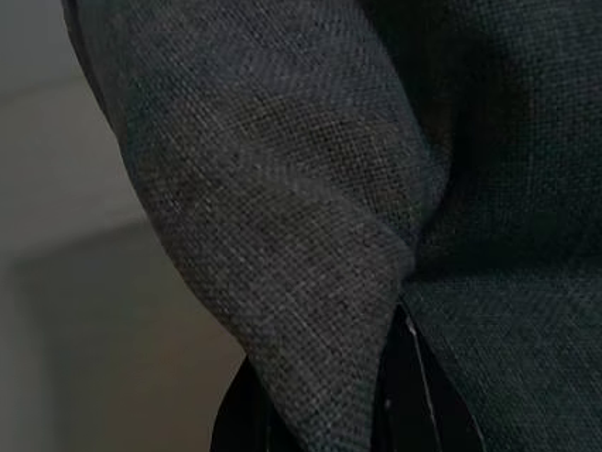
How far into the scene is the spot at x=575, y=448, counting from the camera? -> 79 millimeters or so.
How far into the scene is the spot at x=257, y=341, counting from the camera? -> 66 millimeters or so.
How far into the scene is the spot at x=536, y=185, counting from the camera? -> 87 millimeters or so.
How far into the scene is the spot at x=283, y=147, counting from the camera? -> 77 millimeters or so.
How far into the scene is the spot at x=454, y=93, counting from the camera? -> 88 millimeters or so.
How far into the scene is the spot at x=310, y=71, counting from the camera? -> 81 millimeters or so.
